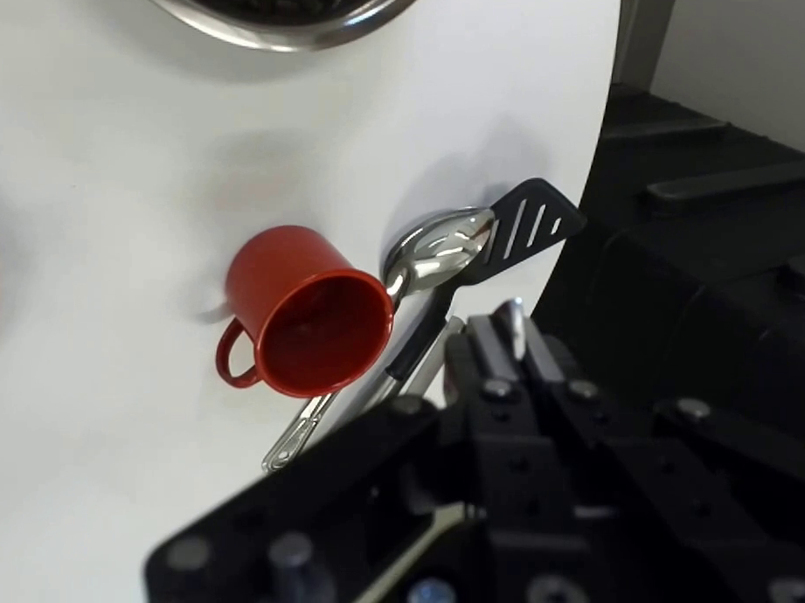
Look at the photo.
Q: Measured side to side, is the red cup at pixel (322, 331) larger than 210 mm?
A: No
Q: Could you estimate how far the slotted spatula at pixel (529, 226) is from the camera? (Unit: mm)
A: 455 mm
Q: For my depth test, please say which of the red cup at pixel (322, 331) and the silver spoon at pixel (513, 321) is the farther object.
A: The red cup
